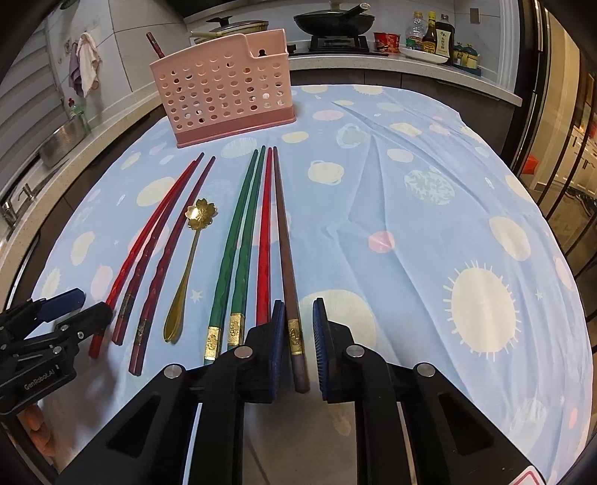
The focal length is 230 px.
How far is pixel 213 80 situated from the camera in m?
0.220

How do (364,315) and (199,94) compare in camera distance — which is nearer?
(364,315)

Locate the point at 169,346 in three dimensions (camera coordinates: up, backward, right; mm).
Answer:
(-59, -119, -81)

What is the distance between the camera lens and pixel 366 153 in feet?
0.723

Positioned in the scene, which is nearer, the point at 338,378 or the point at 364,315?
the point at 338,378

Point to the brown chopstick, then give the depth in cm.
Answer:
[286, 260], 14.8 cm

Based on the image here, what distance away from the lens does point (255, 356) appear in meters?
0.076

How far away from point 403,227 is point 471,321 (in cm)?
8.3

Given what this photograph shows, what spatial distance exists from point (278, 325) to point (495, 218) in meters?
0.206

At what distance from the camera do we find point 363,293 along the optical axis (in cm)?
13.0

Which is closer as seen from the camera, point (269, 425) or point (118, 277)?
point (269, 425)

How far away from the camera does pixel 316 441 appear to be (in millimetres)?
84

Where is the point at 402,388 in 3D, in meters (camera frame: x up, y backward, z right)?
(-0.047, -0.063, 0.035)

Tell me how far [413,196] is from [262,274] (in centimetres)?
13.8

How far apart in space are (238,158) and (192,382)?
232 millimetres

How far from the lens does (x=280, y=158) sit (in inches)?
8.98

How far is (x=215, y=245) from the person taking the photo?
0.538ft

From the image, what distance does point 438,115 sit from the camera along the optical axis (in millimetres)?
303
